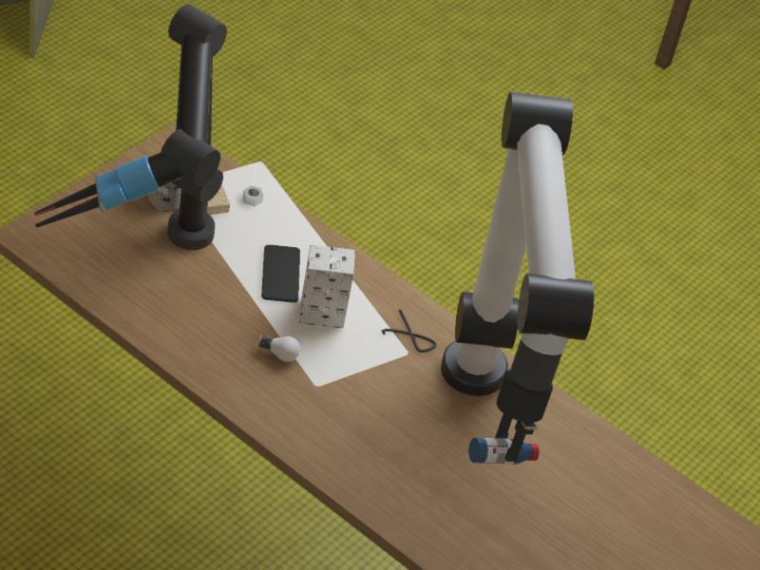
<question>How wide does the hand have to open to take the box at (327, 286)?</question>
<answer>Approximately 0.09 meters.</answer>
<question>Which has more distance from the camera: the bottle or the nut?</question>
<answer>The nut.</answer>
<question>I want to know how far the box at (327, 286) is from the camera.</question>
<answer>Approximately 3.66 meters.</answer>
